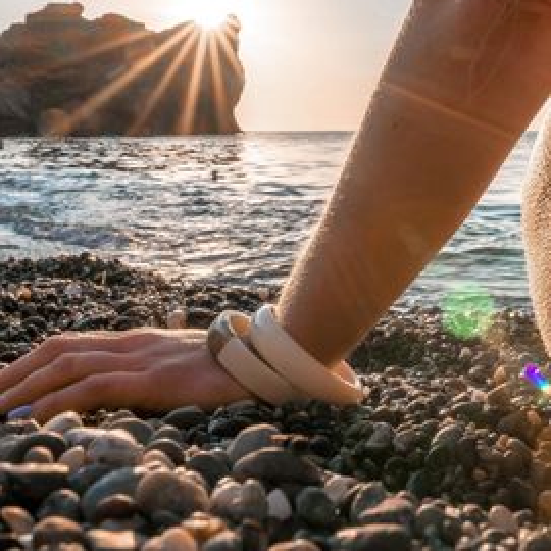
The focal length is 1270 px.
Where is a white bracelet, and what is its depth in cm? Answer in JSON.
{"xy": [303, 364], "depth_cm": 78.1}
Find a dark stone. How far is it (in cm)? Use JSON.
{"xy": [276, 468], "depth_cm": 63.7}
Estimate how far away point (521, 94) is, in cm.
73.3
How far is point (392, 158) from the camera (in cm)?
72.5
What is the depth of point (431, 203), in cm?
72.9
